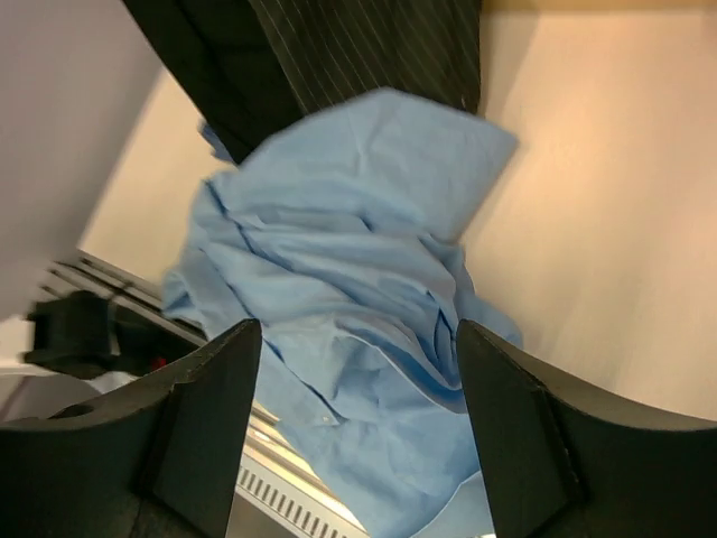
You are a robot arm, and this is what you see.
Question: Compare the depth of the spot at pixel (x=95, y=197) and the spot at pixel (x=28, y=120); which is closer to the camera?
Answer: The spot at pixel (x=28, y=120) is nearer.

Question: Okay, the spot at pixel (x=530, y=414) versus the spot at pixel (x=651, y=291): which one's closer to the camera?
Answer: The spot at pixel (x=530, y=414) is the nearer one.

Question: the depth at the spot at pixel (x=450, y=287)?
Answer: The camera is 356mm from the spot at pixel (x=450, y=287).

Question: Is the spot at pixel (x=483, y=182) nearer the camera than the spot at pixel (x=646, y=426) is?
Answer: No.

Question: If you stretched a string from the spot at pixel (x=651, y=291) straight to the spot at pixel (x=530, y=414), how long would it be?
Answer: Estimated: 352mm.

